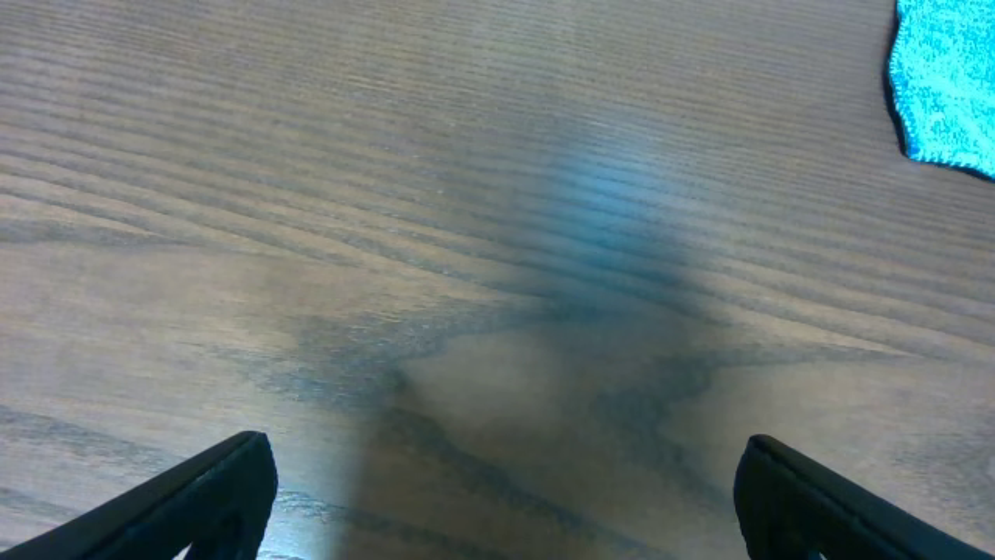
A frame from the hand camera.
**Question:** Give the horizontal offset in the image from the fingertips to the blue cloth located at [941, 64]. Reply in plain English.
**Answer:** It's 20.0 cm right.

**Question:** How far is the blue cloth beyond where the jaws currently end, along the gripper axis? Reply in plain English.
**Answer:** Looks like 17.7 cm.

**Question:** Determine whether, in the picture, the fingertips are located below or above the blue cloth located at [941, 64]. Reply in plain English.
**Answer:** In the picture, the fingertips are below the blue cloth located at [941, 64].

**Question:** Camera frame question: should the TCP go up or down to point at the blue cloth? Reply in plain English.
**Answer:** Go up to aim at the blue cloth.

